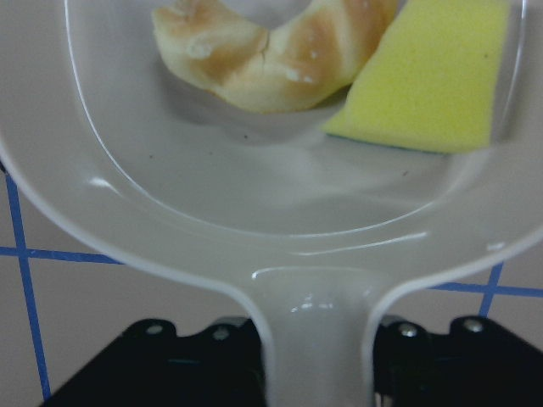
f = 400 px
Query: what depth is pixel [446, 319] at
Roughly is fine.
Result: 40 cm
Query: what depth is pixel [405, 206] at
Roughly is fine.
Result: 18 cm
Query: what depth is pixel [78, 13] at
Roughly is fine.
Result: 18 cm
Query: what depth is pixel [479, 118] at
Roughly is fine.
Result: 17 cm
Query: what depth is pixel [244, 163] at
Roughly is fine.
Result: 19 cm
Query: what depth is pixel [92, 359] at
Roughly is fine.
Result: 9 cm
